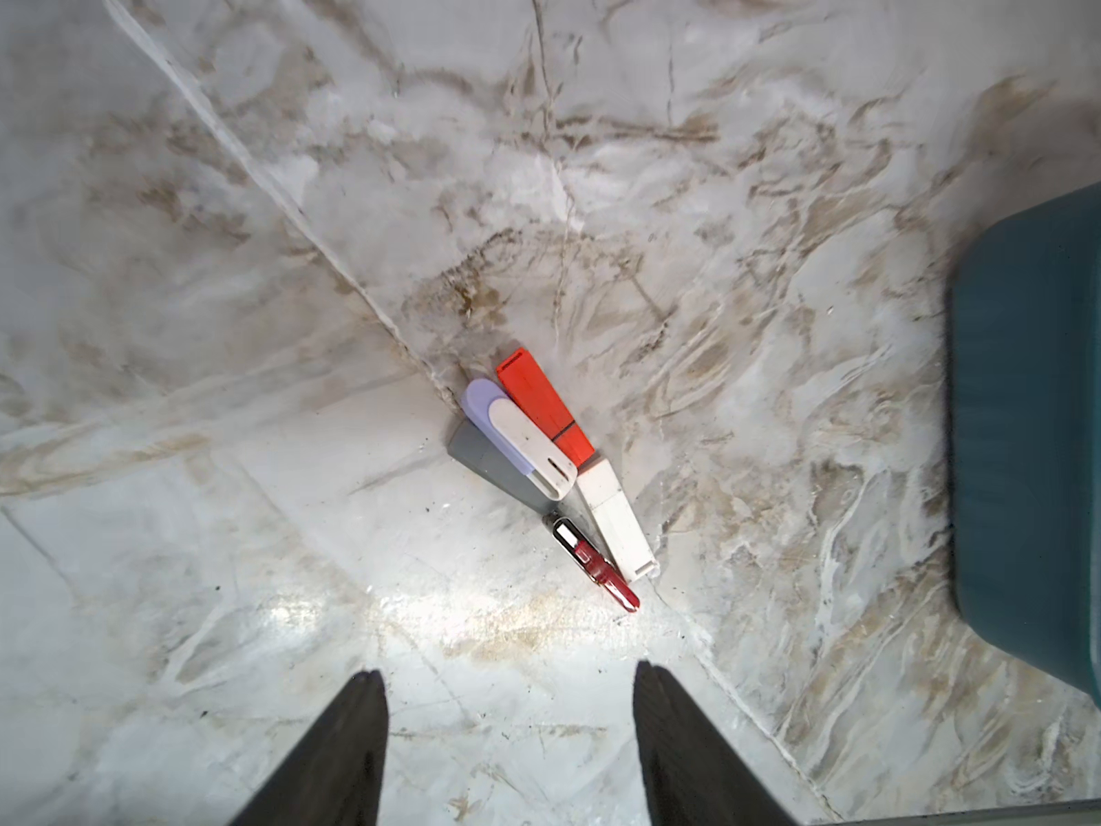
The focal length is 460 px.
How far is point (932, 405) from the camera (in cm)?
25.4
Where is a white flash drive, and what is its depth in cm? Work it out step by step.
Position in the image: (600, 489)
Opposite edges: (587, 463), (643, 575)
Size in the image = sqrt((643 - 587)^2 + (575 - 463)^2) = 125 px
Real size: about 5.7 cm
Distance = focal length * real size / size in the image = 460 * 5.7 / 125 = 21.0 cm
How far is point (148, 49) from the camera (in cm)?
16.9
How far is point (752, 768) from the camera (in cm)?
24.8
